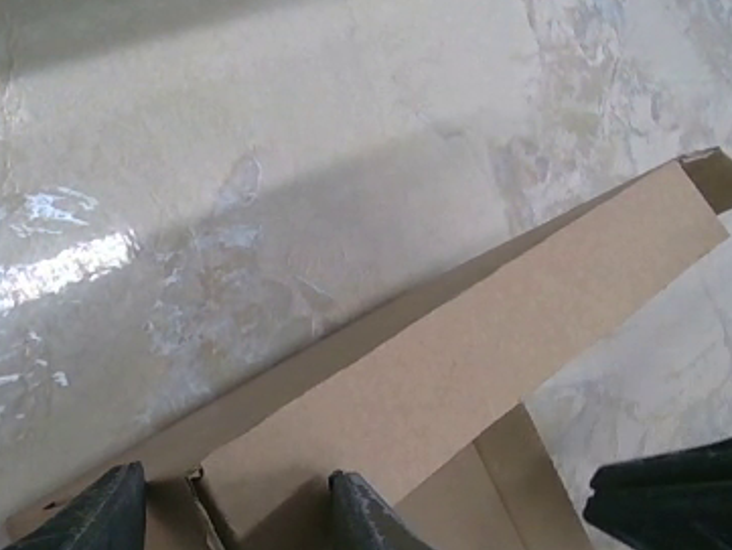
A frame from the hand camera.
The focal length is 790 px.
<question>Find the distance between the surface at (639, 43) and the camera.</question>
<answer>54.7 cm</answer>
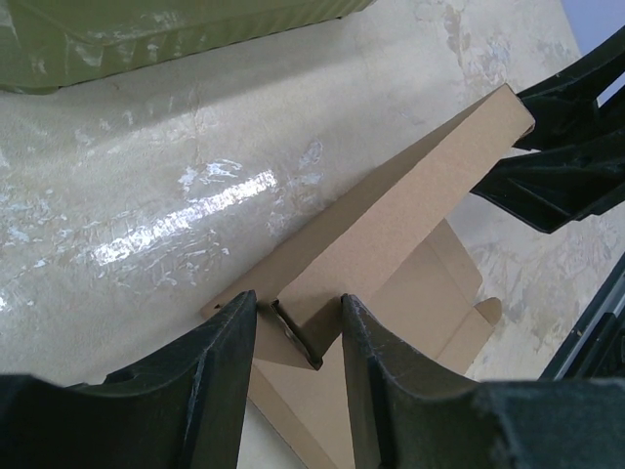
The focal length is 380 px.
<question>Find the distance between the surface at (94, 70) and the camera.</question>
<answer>20.1 cm</answer>
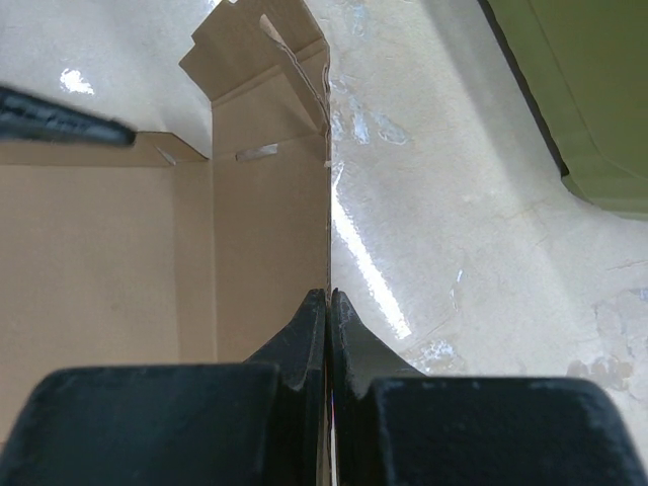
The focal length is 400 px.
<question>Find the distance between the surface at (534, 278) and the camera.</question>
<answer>30.1 cm</answer>
